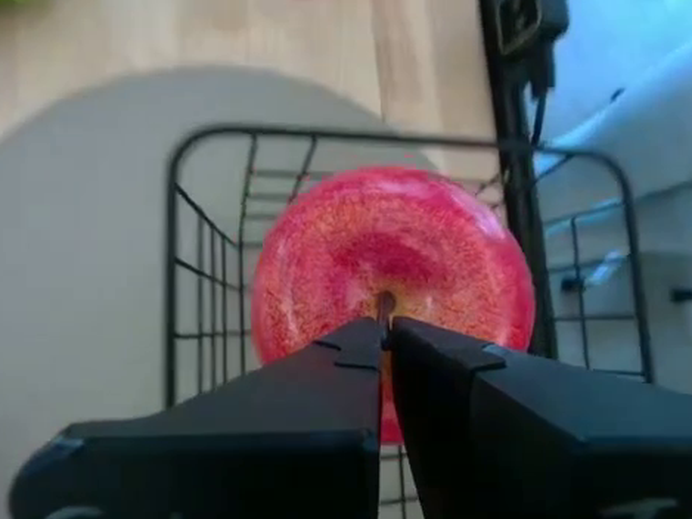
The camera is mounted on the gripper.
(1) What's the z-distance of the spot at column 250, row 471 from the camera? (in centimeters)
Solution: About 3.5 cm.
(2) If I'm looking through this camera, how far away is the glossy red toy apple seen at column 388, row 273? (in centimeters)
Solution: About 12.4 cm.
(3) I need to know if the spot at column 400, row 217 is closer than 5 cm to the camera. Answer yes or no.
Solution: No.
(4) Please report the distance between the lens and the spot at column 616, row 62. (in centimeters)
Solution: About 133.5 cm.
(5) Estimate depth: the spot at column 0, row 164. (in centimeters)
Solution: About 28.2 cm.
(6) How much more distant than the spot at column 74, row 261 is the spot at column 618, row 139? (in centimeters)
Solution: About 32.8 cm.
